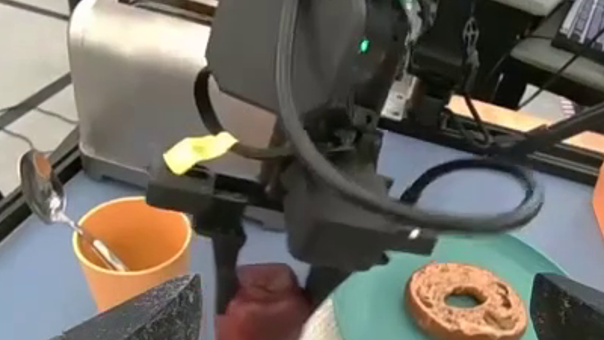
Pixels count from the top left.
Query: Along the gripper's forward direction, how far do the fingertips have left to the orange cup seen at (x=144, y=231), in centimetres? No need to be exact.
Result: Looks like 26 centimetres.
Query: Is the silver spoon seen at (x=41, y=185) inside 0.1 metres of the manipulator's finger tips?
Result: No
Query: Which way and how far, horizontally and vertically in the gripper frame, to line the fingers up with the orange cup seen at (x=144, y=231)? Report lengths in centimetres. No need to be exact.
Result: You'd move 16 centimetres left and 9 centimetres down.
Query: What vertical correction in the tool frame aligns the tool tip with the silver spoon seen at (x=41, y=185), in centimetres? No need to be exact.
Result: Shift 3 centimetres down.
